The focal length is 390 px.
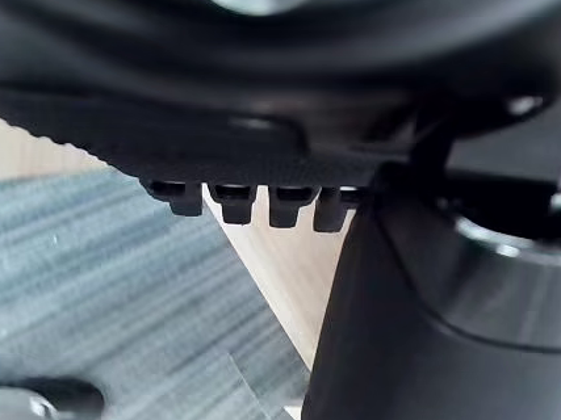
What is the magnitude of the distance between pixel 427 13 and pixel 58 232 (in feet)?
2.00

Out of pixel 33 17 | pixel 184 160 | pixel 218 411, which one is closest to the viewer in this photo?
pixel 33 17

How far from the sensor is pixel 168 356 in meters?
0.56

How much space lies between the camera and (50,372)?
1.579ft

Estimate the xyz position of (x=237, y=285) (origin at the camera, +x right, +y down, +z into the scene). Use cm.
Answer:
(-7.5, 13.1, 66.0)

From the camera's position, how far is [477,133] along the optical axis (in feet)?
0.16

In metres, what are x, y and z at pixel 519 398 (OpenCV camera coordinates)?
(0.028, 0.022, 0.044)

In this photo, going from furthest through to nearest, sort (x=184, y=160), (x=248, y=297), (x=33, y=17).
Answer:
(x=248, y=297)
(x=184, y=160)
(x=33, y=17)

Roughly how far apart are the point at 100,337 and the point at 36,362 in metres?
0.08

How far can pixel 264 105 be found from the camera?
51mm

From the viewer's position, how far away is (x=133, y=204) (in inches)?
24.45

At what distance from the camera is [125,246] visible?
591 mm

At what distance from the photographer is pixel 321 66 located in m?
0.05

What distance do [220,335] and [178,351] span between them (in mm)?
74

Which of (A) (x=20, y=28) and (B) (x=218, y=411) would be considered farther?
(B) (x=218, y=411)

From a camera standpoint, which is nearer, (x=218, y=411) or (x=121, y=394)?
(x=121, y=394)

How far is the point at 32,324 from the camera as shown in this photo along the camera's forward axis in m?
0.49

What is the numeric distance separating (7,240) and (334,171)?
591 mm

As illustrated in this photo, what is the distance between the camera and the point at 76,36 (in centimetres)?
4.5

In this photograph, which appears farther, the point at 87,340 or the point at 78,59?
the point at 87,340

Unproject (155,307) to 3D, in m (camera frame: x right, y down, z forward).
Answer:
(-0.193, 0.150, 0.579)
